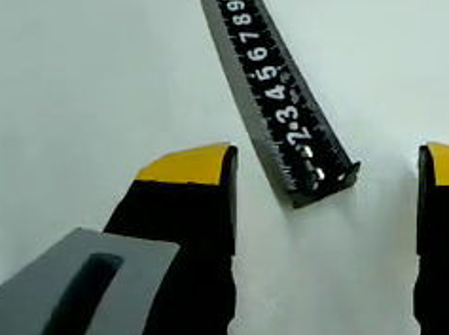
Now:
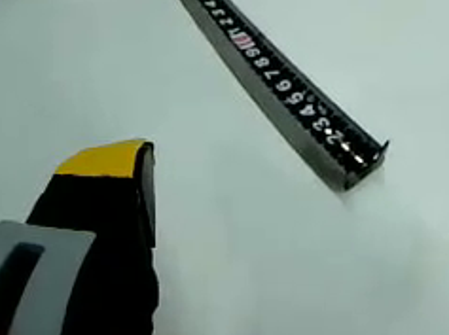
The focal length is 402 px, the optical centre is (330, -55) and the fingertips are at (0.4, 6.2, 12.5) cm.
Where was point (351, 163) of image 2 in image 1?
[308, 177]
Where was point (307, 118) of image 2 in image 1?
[273, 102]
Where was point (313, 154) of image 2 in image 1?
[266, 151]
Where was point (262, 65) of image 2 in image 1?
[241, 23]
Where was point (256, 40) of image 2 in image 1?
out of view
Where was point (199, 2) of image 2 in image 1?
out of view
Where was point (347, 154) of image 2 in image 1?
[307, 162]
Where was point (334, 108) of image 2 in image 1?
[308, 98]
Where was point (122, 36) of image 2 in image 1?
out of view
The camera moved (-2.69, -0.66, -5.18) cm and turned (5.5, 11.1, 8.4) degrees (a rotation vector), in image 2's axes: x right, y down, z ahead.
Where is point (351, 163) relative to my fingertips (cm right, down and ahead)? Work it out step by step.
Match in image 1: (308, 177)
Lens distortion: large, but it mostly cancels out here
Corrected for the turn = (308, 177) rotated by (-5.5, -11.1, -8.4) degrees = (265, 244)
Disparity in x = 265 - 351 = -86 px
Pixels from centre = 265 - 330 = -65 px
Depth = (focal length * move right - pixels from centre * move ahead) / disparity = (402 * (-2.69) - (-65) * (-5.18)) / (-86) = (-1081.38 - 336.7) / (-86) = -1418.08 / (-86) = 16.5 cm
Right of the camera: about 1.0 cm
Down from the camera: about 10.0 cm
From the fingertips = (right, down, depth) - fingertips = (1.0, 10.0, 16.5) - (0.4, 6.2, 12.5) = (0.6, 3.8, 4.0) cm
Between the fingers? no
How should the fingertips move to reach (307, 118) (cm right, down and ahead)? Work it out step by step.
Match in image 1: (273, 102)
Lens distortion: large, but it mostly cancels out here
Corrected for the turn = (273, 102) rotated by (-5.5, -11.1, -8.4) degrees = (215, 170)
Disparity in x = 215 - 307 = -92 px
Pixels from centre = 215 - 330 = -115 px
Depth = (focal length * move right - pixels from centre * move ahead) / disparity = (402 * (-2.69) - (-115) * (-5.18)) / (-92) = (-1081.38 - 595.7) / (-92) = -1677.08 / (-92) = 18.2 cm
Right of the camera: about -1.1 cm
Down from the camera: about 8.4 cm
From the fingertips = (right, down, depth) - fingertips = (-1.1, 8.4, 18.2) - (0.4, 6.2, 12.5) = (-1.5, 2.2, 5.7) cm
Between the fingers? no
